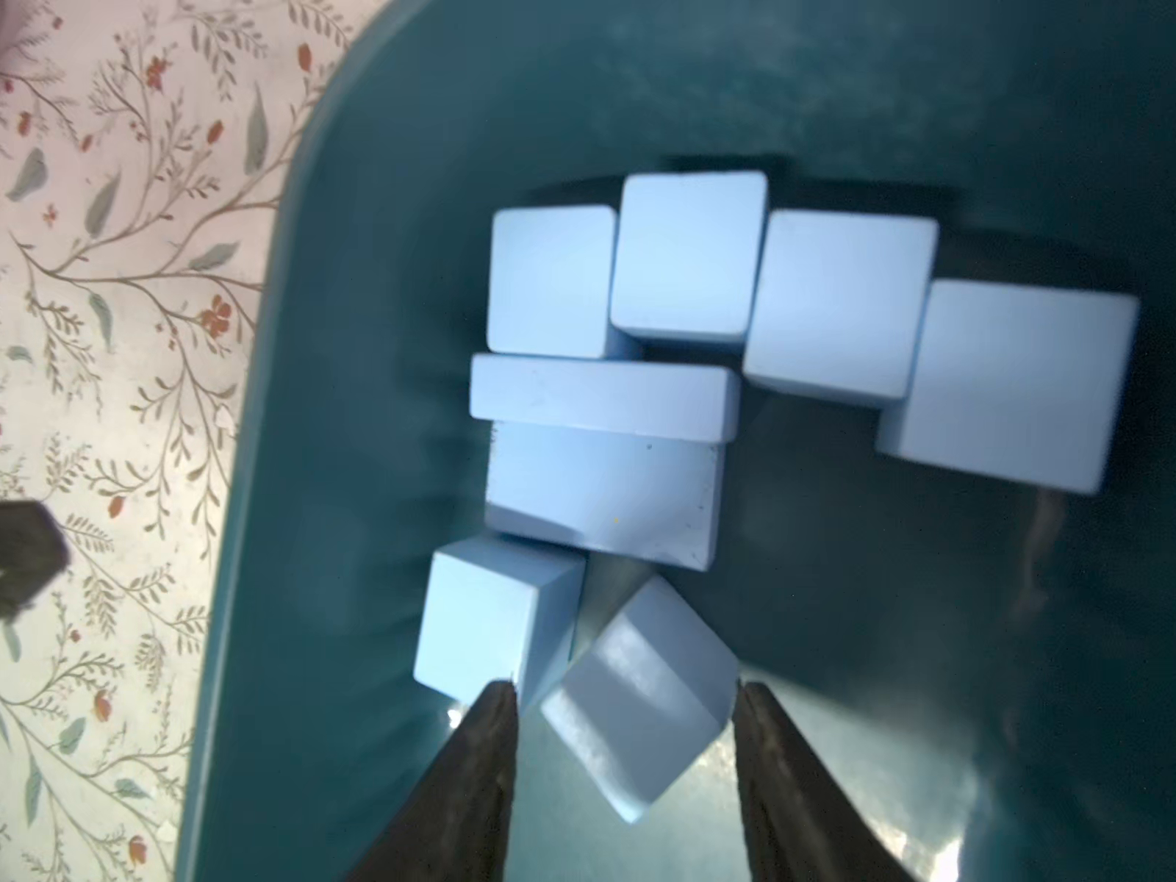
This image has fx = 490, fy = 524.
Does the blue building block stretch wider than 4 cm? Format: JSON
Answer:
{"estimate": false}
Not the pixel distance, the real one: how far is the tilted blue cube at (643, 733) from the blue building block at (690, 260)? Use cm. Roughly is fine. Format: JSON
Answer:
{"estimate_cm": 9}
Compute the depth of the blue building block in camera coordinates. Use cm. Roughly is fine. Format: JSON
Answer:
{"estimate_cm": 10}
